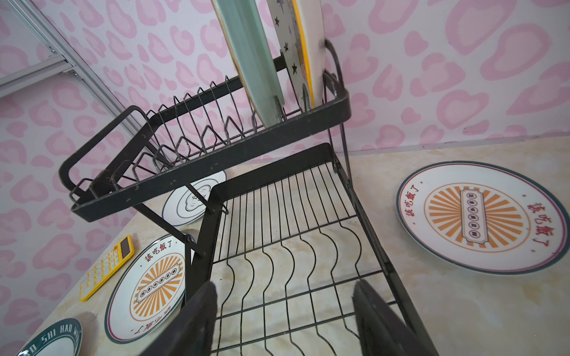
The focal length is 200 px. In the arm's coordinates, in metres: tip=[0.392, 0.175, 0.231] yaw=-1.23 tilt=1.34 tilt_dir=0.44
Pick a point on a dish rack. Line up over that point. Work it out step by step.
Dish rack: pixel (286, 247)
Where the gripper would land: below the picture
Error right in the picture ≈ -0.069 m
Error up in the picture ≈ 0.150 m
Picture right, in the arm's axes = (cos(yaw), sin(yaw)) = (cos(-1.23), sin(-1.23)) = (0.334, -0.942)
Picture up, in the arm's axes = (-sin(yaw), cos(yaw)) = (0.942, 0.334)
Move = error right · picture right + error up · picture up = -0.069 · (0.334, -0.942) + 0.150 · (0.942, 0.334) = (0.118, 0.115) m
Goal = tip + move = (0.392, 0.175) + (0.118, 0.115) = (0.510, 0.290) m
Distance to move = √(0.118² + 0.115²) = 0.165 m
Lined up before the move (within 0.02 m)? 0.165 ≥ 0.02, so no
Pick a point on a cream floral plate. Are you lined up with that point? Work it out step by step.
Cream floral plate: pixel (479, 214)
Where the gripper would land: below the picture
Error right in the picture ≈ 0.222 m
Error up in the picture ≈ 0.144 m
Picture right, in the arm's axes = (cos(yaw), sin(yaw)) = (cos(-1.23), sin(-1.23)) = (0.334, -0.942)
Picture up, in the arm's axes = (-sin(yaw), cos(yaw)) = (0.942, 0.334)
Move = error right · picture right + error up · picture up = 0.222 · (0.334, -0.942) + 0.144 · (0.942, 0.334) = (0.210, -0.161) m
Goal = tip + move = (0.392, 0.175) + (0.210, -0.161) = (0.602, 0.014) m
Distance to move = √(0.210² + (-0.161)²) = 0.265 m
Lined up (within 0.02 m)? 0.265 ≥ 0.02, so no
